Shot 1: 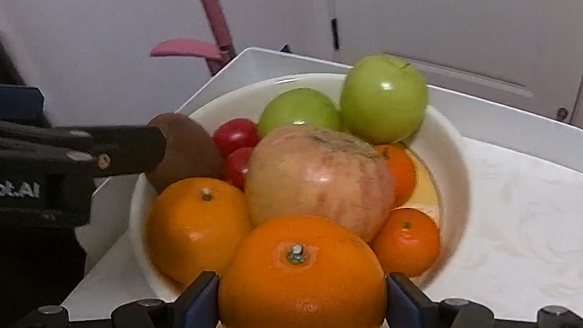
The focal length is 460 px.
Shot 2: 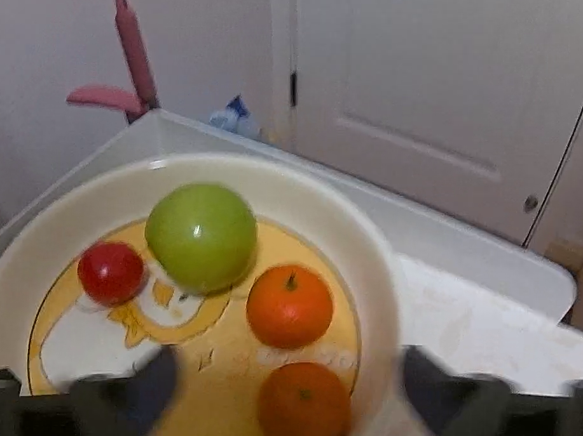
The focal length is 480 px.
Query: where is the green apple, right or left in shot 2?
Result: left
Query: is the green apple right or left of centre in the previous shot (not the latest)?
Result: right
